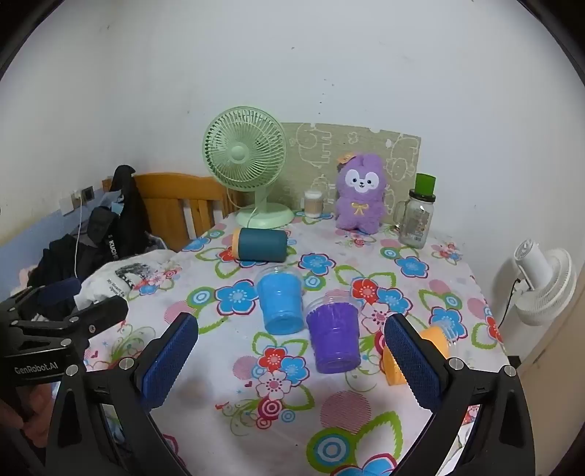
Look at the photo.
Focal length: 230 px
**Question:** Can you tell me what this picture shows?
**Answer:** A black gripper reaches toward a table with a colourful floral cloth, which holds several cups, a green fan, a purple plush toy and a clear jar with a green lid.

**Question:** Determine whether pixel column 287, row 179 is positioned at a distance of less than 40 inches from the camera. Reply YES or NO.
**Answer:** YES

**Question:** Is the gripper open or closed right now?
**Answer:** The gripper is open.

